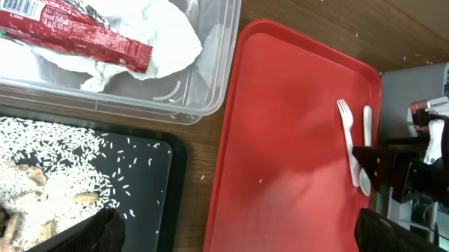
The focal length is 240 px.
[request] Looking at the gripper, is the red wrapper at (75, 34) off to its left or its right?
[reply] My answer: left.
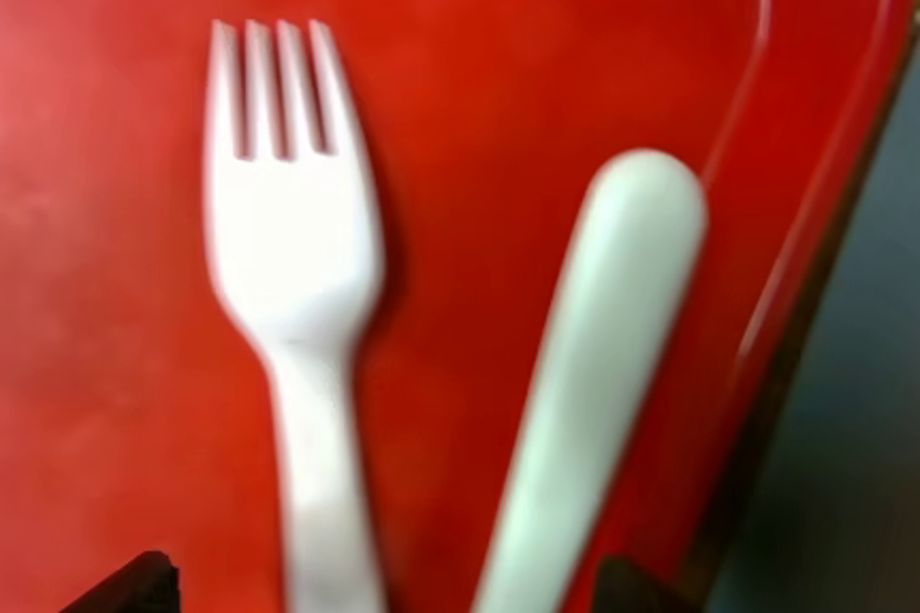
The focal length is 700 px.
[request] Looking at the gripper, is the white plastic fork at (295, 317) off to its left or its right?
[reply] My answer: left.
